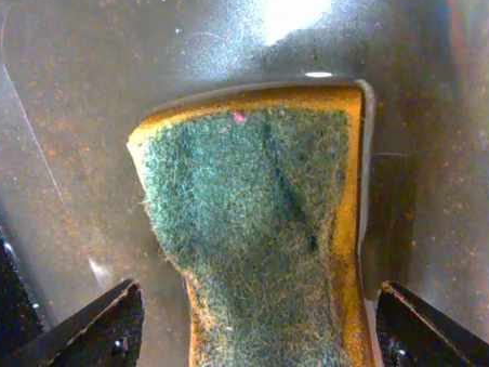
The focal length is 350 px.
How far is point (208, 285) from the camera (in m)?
0.084
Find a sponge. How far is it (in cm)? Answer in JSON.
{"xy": [246, 157], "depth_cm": 7.7}
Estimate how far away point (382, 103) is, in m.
0.089
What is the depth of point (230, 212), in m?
0.080
